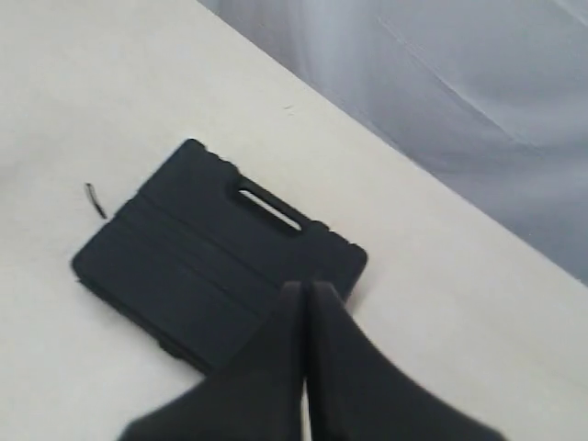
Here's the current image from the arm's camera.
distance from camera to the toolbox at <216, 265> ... 20.0 inches
